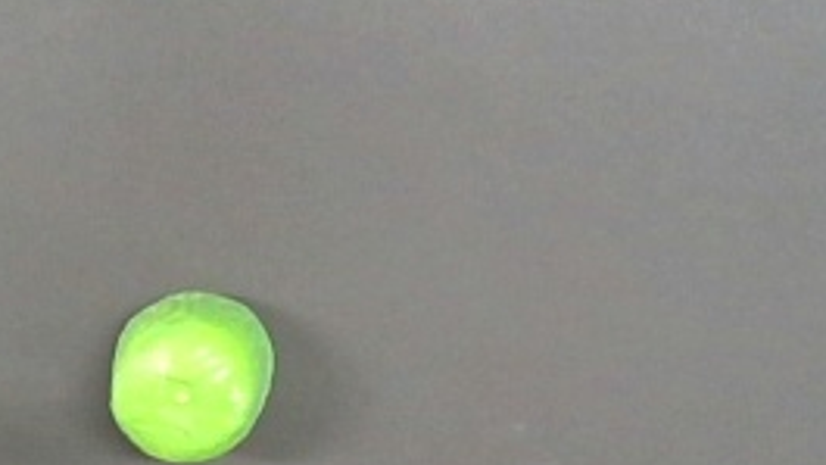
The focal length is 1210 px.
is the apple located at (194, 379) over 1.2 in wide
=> yes
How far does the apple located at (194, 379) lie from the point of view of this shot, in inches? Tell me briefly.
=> The depth of the apple located at (194, 379) is 20.0 in.
